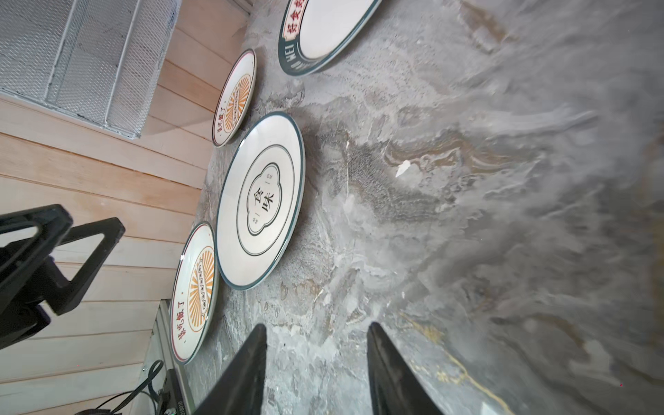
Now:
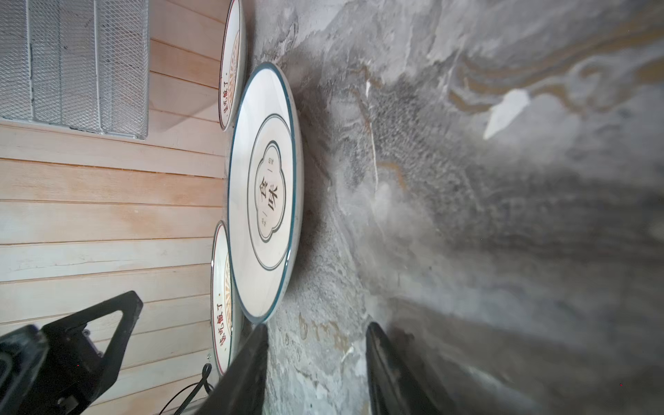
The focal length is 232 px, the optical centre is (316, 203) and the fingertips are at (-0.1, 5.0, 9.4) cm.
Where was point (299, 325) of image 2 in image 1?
[280, 291]
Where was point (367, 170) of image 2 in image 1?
[342, 187]
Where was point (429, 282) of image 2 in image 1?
[369, 240]
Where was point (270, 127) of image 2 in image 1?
[272, 152]
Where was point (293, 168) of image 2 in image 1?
[295, 182]
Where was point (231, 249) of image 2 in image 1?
[218, 241]
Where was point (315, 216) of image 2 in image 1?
[304, 214]
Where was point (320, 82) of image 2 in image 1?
[317, 134]
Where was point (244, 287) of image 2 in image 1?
[228, 269]
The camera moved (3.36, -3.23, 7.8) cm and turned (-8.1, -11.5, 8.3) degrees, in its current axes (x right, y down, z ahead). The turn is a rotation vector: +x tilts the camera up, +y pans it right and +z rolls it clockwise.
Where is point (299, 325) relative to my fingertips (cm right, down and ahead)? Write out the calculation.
Match in image 1: (280, 291)
Lens distortion: small
With the camera's turn undone = (280, 291) rotated by (8.1, 11.5, -8.3) degrees = (337, 256)
Disparity in y = 256 - 325 = -69 px
Pixels from centre = 256 - 203 = 53 px
Depth = (focal length × move down - pixels from centre × move ahead) / disparity = (232 × (-3.23) - 53 × 7.8) / (-69) = (-749.36 - 413.4) / (-69) = -1162.76 / (-69) = 16.9 cm
Right of the camera ≈ -1.2 cm
Down from the camera ≈ 8.2 cm
From the fingertips = (right, down, depth) - fingertips = (-1.2, 8.2, 16.9) - (-0.1, 5.0, 9.4) = (-1.1, 3.2, 7.5) cm
Would closing now pinch that exact spot? no
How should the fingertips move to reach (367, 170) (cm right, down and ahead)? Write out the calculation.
Match in image 1: (342, 187)
Lens distortion: small
With the camera's turn undone = (342, 187) rotated by (8.1, 11.5, -8.3) degrees = (387, 145)
Disparity in y = 145 - 170 = -25 px
Pixels from centre = 145 - 203 = -58 px
Depth = (focal length × move down - pixels from centre × move ahead) / disparity = (232 × (-3.23) - (-58) × 7.8) / (-25) = (-749.36 - (-452.4)) / (-25) = -296.96 / (-25) = 11.9 cm
Right of the camera = (x - centre x) × depth / focal length = (367 - 316) × 11.9 / 232 = 2.6 cm
Down from the camera = (y - centre y) × depth / focal length = (170 - 203) × 11.9 / 232 = -1.7 cm
From the fingertips = (right, down, depth) - fingertips = (2.6, -1.7, 11.9) - (-0.1, 5.0, 9.4) = (2.7, -6.7, 2.5) cm
Would closing now pinch that exact spot? no
